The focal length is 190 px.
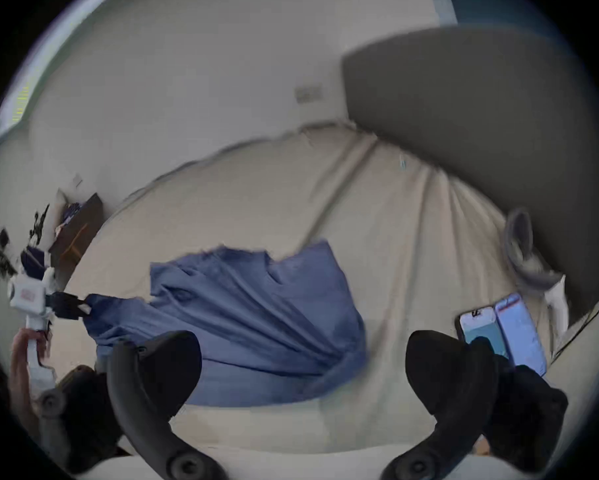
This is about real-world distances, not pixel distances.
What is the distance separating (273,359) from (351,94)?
1299 millimetres

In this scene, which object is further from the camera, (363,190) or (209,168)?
(209,168)

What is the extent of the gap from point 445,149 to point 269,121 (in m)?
1.063

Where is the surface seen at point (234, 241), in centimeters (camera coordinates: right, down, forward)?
(-14.2, 0.4, 39.3)

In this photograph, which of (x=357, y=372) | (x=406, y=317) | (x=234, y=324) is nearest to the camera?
(x=357, y=372)

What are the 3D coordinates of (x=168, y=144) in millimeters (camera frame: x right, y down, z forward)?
(-938, -690, 1025)

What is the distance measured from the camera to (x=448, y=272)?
0.239 metres

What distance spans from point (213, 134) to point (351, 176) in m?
1.066

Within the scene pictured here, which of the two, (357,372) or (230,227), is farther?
(230,227)

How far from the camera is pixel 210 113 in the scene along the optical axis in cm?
96.9

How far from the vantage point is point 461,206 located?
1.099 feet

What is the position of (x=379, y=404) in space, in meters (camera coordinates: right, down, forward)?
(0.088, 0.182, 0.143)

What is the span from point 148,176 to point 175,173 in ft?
1.257

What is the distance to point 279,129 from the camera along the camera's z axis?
1.136 meters

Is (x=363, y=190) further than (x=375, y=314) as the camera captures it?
Yes

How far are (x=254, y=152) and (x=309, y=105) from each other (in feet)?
1.813

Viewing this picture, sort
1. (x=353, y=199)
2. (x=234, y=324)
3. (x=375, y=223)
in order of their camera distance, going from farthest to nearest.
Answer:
(x=353, y=199)
(x=375, y=223)
(x=234, y=324)

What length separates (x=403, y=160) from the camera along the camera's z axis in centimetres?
55.7

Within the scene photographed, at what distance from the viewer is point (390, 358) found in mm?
179

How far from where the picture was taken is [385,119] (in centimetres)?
68.5

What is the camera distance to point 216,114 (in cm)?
98.4

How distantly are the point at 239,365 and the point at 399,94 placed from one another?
0.915 metres

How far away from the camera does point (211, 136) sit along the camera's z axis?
1076 mm
